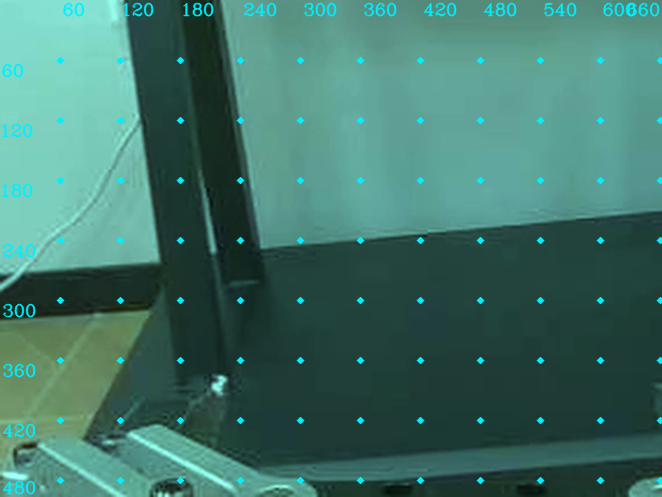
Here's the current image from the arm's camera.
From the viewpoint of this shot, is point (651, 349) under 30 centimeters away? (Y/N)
N

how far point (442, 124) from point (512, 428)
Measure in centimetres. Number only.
43.6

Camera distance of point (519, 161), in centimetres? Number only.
102.4

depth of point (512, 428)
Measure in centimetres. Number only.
67.8

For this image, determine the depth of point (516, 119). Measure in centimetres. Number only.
100.5

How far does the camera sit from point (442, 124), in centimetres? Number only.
101.6

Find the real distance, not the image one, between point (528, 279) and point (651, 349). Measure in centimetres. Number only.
17.6

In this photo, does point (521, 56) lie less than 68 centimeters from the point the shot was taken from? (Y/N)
N

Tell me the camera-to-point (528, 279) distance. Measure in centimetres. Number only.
89.8

